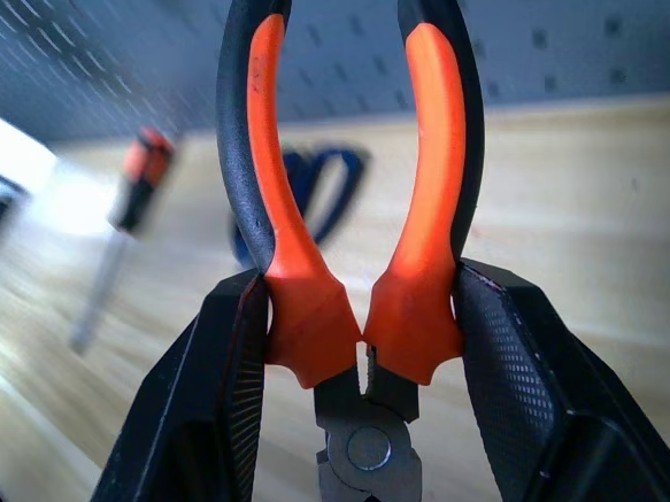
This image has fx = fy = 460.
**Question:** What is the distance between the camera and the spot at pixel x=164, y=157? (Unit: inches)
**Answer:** 15.2 inches.

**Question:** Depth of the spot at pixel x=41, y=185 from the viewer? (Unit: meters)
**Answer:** 0.603 meters.

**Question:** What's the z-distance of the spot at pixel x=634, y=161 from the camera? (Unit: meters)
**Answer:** 0.184 meters.

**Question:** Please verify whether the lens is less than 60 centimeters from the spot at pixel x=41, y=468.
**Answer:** Yes.

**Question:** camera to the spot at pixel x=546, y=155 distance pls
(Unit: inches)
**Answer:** 8.1 inches.

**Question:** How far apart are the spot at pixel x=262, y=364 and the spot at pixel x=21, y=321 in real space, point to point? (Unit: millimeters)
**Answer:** 448 millimeters.

